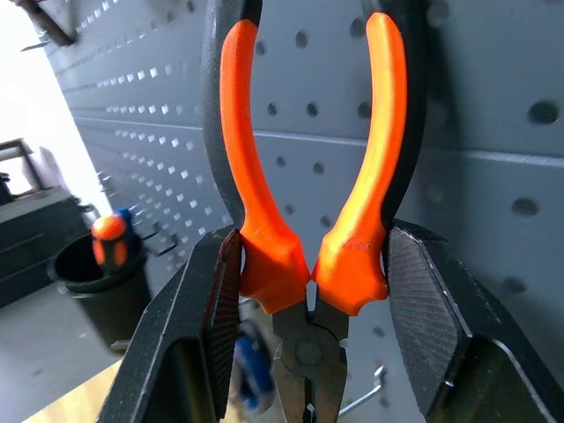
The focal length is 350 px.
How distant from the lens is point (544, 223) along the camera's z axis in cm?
10.1

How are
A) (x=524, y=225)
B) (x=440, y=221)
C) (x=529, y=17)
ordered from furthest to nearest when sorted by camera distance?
(x=440, y=221) → (x=524, y=225) → (x=529, y=17)

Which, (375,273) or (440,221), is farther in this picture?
(440,221)

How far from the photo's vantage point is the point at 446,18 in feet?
0.310

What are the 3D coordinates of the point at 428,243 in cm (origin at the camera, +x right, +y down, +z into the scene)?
(3.3, 0.7, 7.5)

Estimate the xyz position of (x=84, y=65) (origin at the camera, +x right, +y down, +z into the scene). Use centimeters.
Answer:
(-22.6, -16.8, 39.9)

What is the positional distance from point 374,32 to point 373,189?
1.45 inches

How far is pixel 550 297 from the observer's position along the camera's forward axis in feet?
0.358

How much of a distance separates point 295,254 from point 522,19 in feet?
0.260

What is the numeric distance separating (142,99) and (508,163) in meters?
0.282

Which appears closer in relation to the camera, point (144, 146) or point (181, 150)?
point (181, 150)

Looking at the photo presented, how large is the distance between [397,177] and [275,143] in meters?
0.102

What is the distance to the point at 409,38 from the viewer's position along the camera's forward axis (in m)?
0.079

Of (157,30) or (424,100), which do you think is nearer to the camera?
(424,100)

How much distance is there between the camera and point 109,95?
0.363 meters

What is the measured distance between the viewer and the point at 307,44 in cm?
13.7

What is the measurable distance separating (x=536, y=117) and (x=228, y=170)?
0.081 m

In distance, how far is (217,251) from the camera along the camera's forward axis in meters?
0.077

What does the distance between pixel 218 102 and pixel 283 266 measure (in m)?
0.043

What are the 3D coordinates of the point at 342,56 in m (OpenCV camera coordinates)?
(0.023, -0.056, 0.127)

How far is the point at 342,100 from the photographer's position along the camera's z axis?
136 millimetres

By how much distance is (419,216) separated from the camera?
0.132 metres

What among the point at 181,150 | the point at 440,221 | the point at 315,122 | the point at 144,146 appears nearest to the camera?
the point at 440,221
